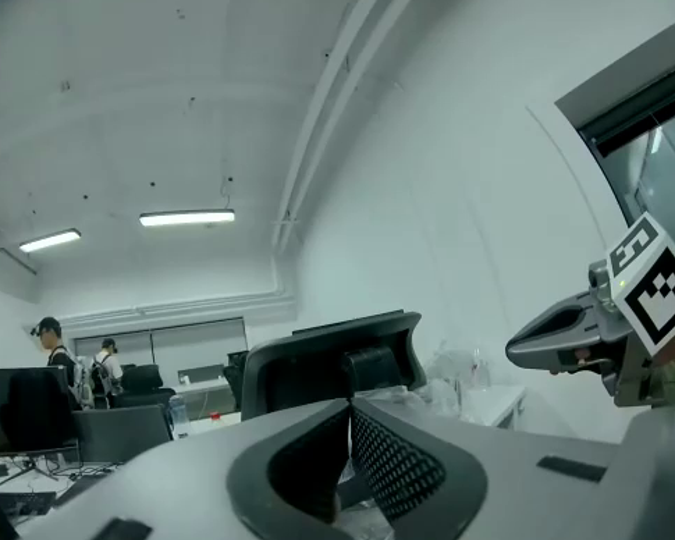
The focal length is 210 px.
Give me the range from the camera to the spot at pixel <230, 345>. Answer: I'd say 3478 millimeters.
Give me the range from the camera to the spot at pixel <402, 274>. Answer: I'd say 1405 millimeters.
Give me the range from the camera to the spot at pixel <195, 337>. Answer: I'd say 3311 millimeters.
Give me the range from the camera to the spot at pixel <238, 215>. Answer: I'd say 3401 millimeters.
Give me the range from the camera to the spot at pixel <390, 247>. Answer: I'd say 1521 millimeters.
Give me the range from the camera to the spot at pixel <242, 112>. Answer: I'd say 1884 millimeters.
